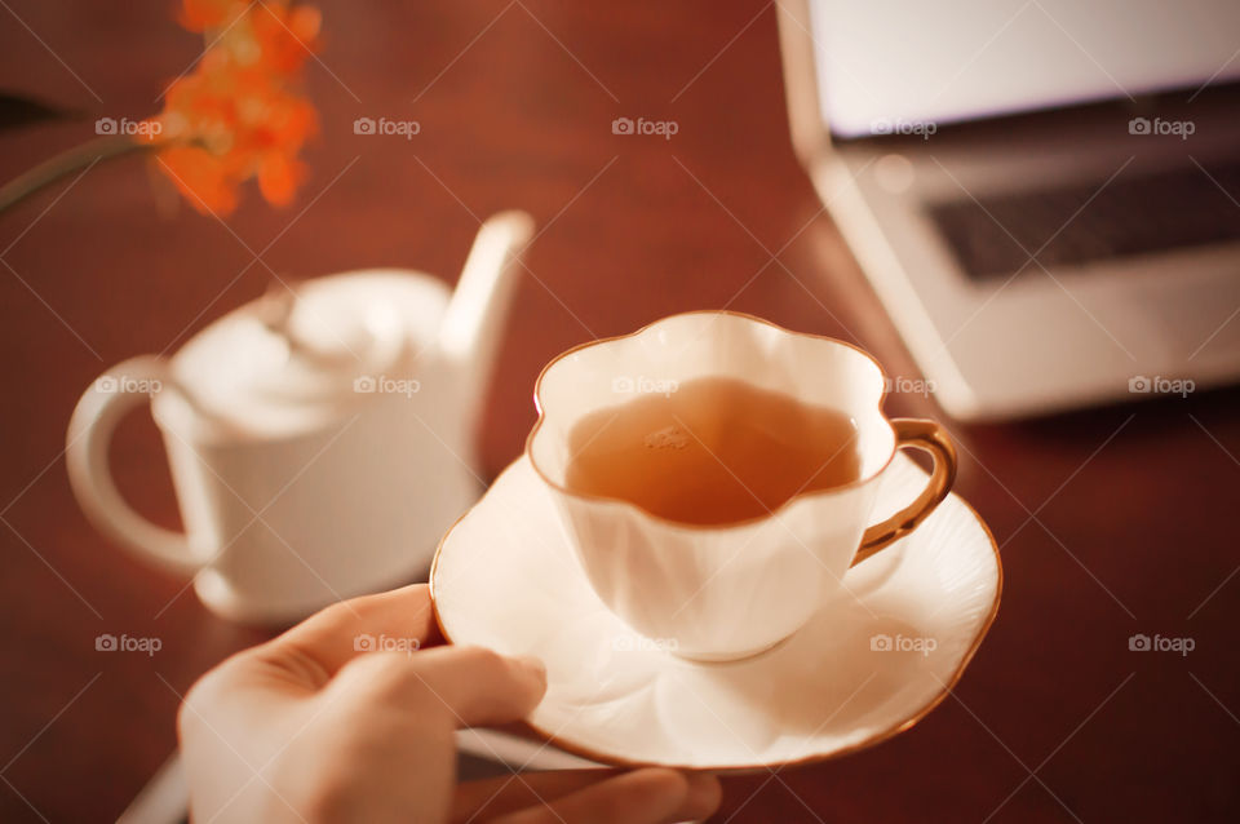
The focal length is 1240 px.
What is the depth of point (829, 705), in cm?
31.8
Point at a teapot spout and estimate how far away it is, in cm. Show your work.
Position in the image: (483, 304)
Endpoints: (468, 430), (509, 211)
Size in the image = sqrt((509 - 468)**2 + (430 - 211)**2) = 223 px
Actual size ~ 7.4 cm
Distance from the camera = focal length * actual size / size in the image = 1240 * 7.4 / 223 = 41.1 cm
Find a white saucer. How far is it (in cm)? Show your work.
Position in the image: (736, 699)
Endpoints: (442, 629), (973, 648)
Size in the image = sqrt((973 - 442)**2 + (648 - 629)**2) = 531 px
Actual size ~ 14.3 cm
Distance from the camera = focal length * actual size / size in the image = 1240 * 14.3 / 531 = 33.4 cm
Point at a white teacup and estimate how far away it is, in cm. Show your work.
Position in the image: (739, 556)
Endpoints: (534, 466), (937, 501)
Size in the image = sqrt((937 - 534)**2 + (501 - 466)**2) = 405 px
Actual size ~ 10.7 cm
Distance from the camera = focal length * actual size / size in the image = 1240 * 10.7 / 405 = 32.8 cm
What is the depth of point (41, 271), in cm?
51.9
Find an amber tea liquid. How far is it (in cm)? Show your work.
Position in the image: (711, 452)
Endpoints: (574, 455), (855, 447)
Size in the image = sqrt((855 - 574)**2 + (455 - 447)**2) = 281 px
Actual size ~ 8.3 cm
Distance from the camera = focal length * actual size / size in the image = 1240 * 8.3 / 281 = 36.6 cm
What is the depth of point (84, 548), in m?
0.399
